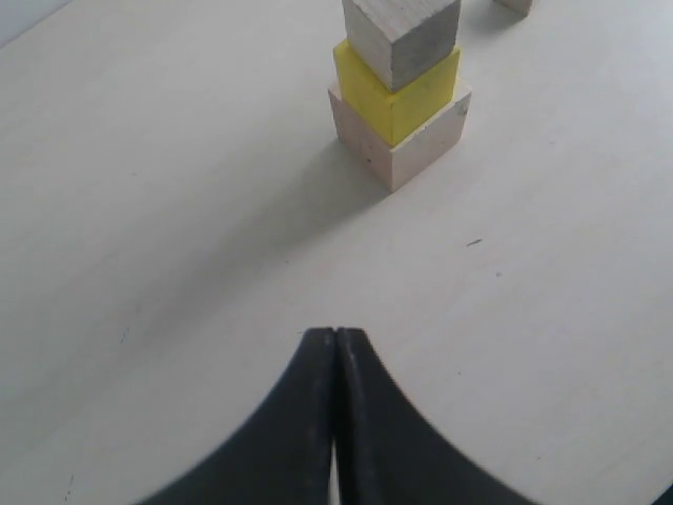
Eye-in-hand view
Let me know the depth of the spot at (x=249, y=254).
Looks like 17.8 inches.
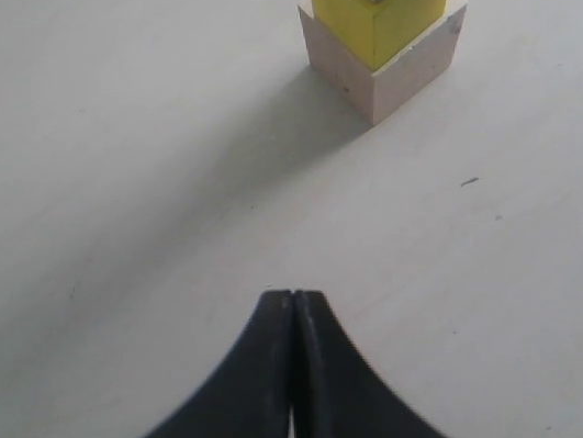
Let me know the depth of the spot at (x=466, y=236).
Looks like 15.1 inches.
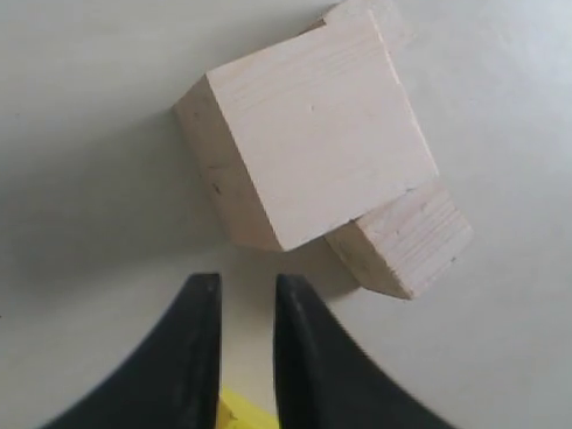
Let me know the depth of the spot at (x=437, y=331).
Looks like 13.7 inches.
